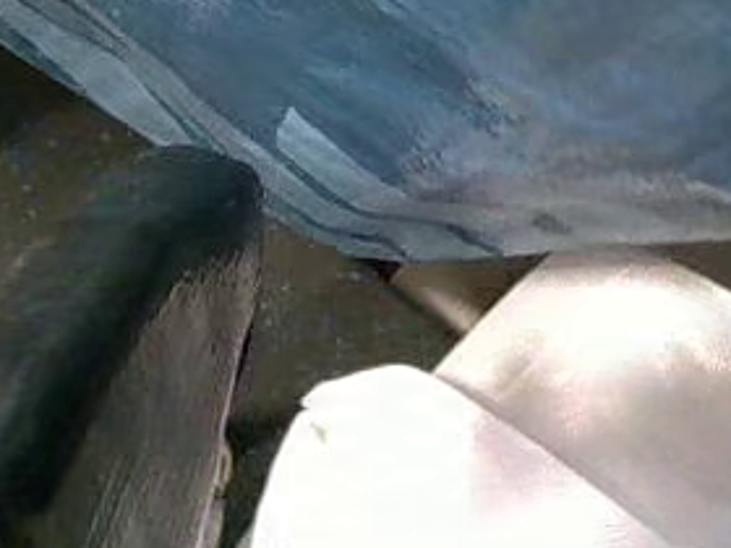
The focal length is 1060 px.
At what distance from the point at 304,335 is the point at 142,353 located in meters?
0.613

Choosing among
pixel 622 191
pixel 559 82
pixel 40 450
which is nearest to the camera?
pixel 40 450

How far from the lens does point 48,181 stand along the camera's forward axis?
648 mm

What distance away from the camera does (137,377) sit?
7.0 centimetres

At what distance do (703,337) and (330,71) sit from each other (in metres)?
0.133

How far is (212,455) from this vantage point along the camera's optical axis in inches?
3.62

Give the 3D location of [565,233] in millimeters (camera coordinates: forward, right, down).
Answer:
(290, 55, -11)

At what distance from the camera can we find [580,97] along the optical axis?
172 millimetres

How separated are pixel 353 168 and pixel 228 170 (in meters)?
0.167

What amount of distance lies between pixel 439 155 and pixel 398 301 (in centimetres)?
46.4

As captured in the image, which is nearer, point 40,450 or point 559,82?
point 40,450

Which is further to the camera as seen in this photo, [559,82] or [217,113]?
[217,113]

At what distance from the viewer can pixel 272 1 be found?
193 millimetres

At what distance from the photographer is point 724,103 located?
157 millimetres

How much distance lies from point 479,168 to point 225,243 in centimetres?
14.0

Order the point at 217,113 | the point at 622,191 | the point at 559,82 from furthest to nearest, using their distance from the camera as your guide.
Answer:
the point at 217,113 → the point at 622,191 → the point at 559,82

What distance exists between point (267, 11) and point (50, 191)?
1.574 feet

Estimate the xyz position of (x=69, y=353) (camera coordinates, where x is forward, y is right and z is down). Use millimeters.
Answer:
(66, -17, 5)

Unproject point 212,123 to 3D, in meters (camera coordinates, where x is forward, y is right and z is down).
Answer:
(0.306, -0.043, -0.043)

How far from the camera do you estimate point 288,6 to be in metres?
0.192

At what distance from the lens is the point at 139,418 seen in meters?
0.071

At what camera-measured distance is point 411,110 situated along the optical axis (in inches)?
8.21

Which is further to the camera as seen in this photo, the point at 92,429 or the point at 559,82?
the point at 559,82
